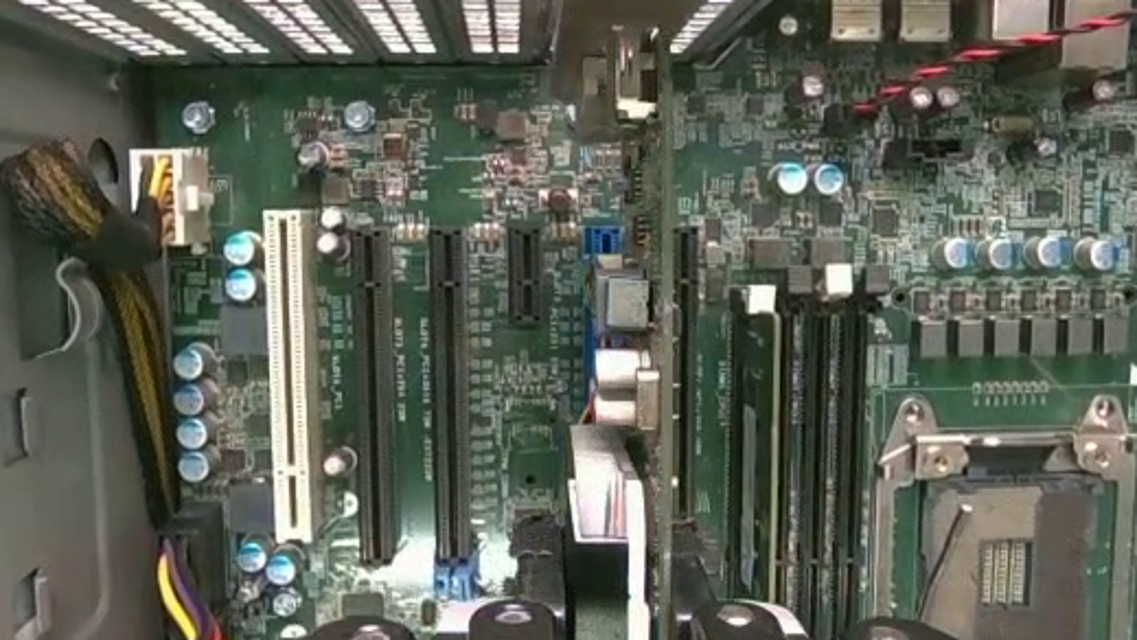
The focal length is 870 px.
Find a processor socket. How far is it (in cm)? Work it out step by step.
Location: (997, 564)
Edge pixels: (874, 537), (1132, 548)
Span in pixels = √((1132 − 874)² + (548 − 537)²) = 258 px
Actual span ≈ 7.7 cm
Depth = focal length × actual span / span in pixels = 870 × 7.7 / 258 = 26.0 cm
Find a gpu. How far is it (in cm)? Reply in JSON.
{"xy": [603, 627], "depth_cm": 12.4}
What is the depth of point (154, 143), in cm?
22.6
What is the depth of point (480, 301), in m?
0.233
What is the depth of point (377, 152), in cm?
22.8
